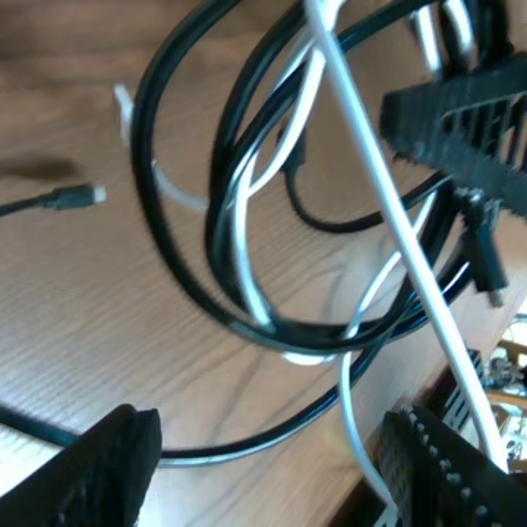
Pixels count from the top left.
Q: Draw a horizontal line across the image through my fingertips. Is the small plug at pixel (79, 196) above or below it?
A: above
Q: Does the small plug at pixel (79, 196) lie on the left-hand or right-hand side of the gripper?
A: left
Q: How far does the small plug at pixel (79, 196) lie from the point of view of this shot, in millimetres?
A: 241
